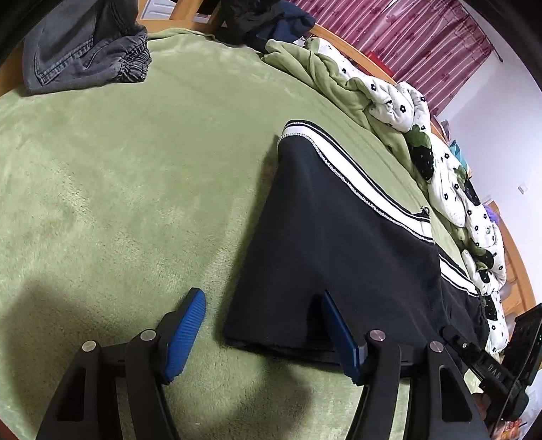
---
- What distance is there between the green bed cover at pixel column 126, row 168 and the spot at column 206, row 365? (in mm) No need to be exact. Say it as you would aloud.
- One hundred thirty-three millimetres.
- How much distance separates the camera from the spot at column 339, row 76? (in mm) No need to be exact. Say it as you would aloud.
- Five hundred ninety-five millimetres.
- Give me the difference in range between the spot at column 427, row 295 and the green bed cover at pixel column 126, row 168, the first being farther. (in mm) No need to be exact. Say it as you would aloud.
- Eighty-five millimetres.
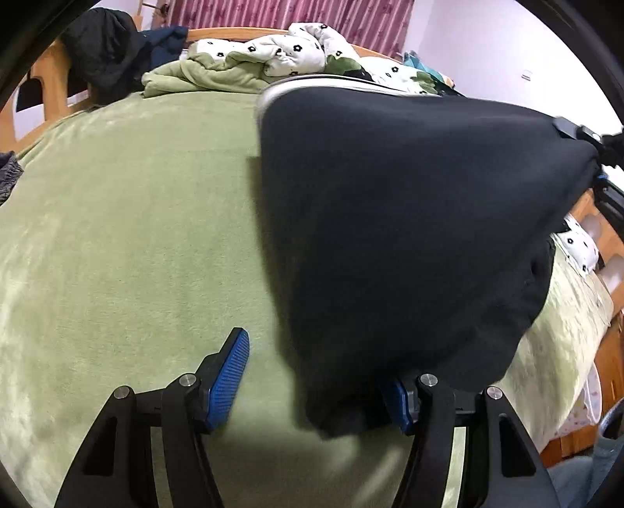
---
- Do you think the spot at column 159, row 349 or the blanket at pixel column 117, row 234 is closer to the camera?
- The spot at column 159, row 349.
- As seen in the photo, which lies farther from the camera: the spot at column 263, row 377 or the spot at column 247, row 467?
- The spot at column 263, row 377.
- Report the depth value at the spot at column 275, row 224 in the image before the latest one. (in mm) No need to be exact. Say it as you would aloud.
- One hundred thirty-seven millimetres.
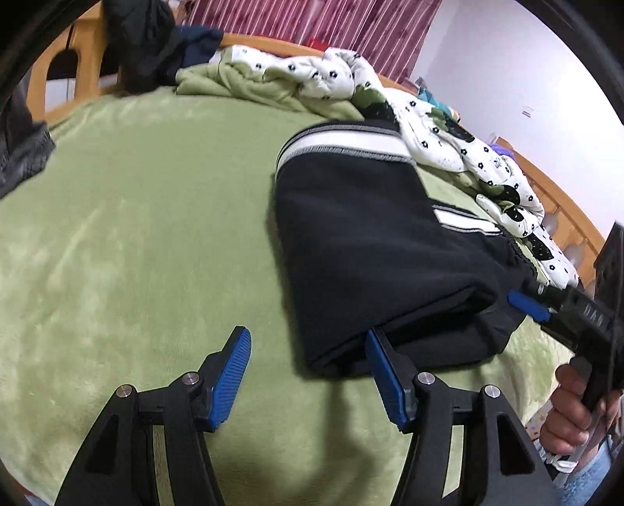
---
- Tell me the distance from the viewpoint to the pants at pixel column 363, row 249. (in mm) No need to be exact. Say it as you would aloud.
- One hundred fifty-two millimetres.
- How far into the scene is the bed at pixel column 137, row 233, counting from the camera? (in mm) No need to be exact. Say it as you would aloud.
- One hundred fifty-seven millimetres.
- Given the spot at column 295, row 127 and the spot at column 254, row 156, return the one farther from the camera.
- The spot at column 295, row 127.
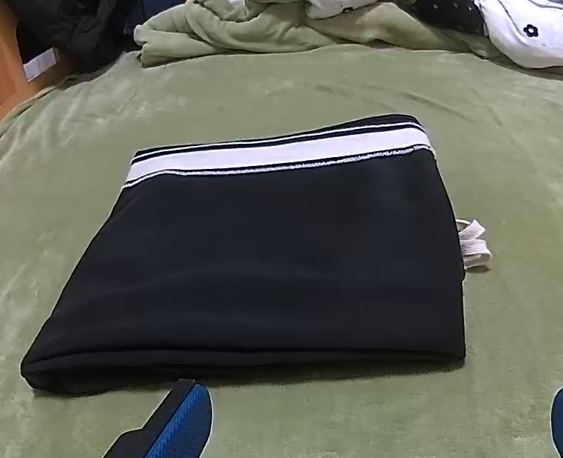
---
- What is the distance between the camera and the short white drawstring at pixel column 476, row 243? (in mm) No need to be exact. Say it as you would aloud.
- Three hundred forty-four millimetres.
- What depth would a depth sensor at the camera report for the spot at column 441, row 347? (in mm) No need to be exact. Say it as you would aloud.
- Two hundred seventy-five millimetres.
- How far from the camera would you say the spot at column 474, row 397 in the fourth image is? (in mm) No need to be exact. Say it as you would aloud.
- Two hundred fifty-nine millimetres.
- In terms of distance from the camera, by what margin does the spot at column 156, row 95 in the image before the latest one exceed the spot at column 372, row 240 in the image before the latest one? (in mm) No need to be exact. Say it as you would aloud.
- Three hundred twenty-four millimetres.
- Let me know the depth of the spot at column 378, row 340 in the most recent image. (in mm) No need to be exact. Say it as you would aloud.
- Two hundred seventy-eight millimetres.
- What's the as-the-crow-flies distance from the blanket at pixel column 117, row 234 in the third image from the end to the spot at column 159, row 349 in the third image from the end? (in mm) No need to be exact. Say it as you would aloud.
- One hundred one millimetres.
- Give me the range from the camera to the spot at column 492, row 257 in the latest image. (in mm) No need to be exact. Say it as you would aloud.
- Three hundred fifty-six millimetres.
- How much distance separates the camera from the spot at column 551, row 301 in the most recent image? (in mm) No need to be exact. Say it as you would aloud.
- Three hundred six millimetres.
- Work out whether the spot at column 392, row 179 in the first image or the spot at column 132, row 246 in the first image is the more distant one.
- The spot at column 392, row 179 in the first image.
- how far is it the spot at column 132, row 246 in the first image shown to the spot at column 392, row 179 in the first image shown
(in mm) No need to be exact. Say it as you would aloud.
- Five hundred forty-eight millimetres.
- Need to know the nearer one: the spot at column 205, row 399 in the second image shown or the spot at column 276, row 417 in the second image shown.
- The spot at column 205, row 399 in the second image shown.
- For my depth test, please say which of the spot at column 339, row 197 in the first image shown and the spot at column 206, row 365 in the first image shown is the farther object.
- The spot at column 339, row 197 in the first image shown.
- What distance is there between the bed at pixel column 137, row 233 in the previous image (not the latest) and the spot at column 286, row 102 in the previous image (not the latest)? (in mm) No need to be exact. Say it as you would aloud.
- Six hundred sixty millimetres.
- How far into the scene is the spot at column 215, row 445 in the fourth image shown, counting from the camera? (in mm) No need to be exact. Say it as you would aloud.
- Two hundred sixty-six millimetres.
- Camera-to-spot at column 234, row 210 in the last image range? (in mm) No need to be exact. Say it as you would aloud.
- Three hundred eighty-seven millimetres.
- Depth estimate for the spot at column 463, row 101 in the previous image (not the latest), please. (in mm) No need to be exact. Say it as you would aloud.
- One thousand three hundred thirty-four millimetres.
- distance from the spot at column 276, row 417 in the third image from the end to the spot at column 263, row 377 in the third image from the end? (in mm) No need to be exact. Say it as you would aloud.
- Twenty-one millimetres.
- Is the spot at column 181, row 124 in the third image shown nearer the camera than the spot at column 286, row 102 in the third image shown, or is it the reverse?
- The spot at column 181, row 124 in the third image shown.
